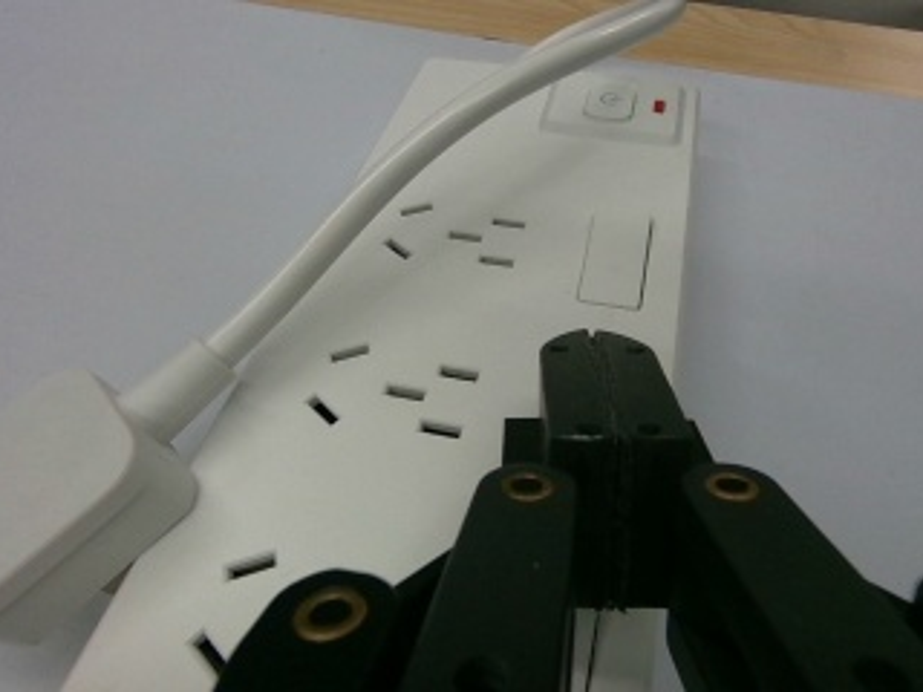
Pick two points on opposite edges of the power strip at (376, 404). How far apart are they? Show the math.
Physical span ≈ 15.6 cm
Opposite edges: (104, 618), (691, 159)
Span in pixels = √((691 - 104)² + (618 - 159)²) = 745 px
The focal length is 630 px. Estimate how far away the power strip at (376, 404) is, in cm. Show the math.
Distance from the camera = focal length · physical span / span in pixels = 630 · 15.6 / 745 = 13.2 cm
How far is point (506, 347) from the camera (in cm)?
12.8
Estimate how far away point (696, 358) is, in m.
0.157
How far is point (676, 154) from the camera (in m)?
0.165
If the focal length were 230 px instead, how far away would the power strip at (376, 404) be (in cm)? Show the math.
Distance from the camera = focal length · physical span / span in pixels = 230 · 15.6 / 745 = 4.8 cm
